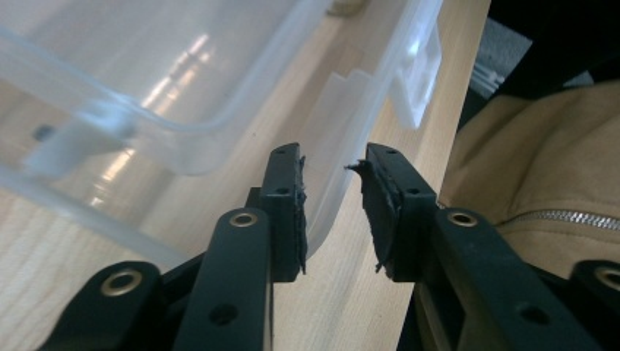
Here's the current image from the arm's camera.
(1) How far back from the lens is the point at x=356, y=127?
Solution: approx. 12.5 cm
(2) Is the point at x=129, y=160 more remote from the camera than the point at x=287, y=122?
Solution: no
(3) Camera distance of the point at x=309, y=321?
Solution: approx. 19.1 cm
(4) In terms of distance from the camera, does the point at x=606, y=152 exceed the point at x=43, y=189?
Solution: yes
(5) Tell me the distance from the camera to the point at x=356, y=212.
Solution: approx. 22.2 cm
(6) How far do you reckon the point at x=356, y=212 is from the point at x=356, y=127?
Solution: approx. 10.8 cm
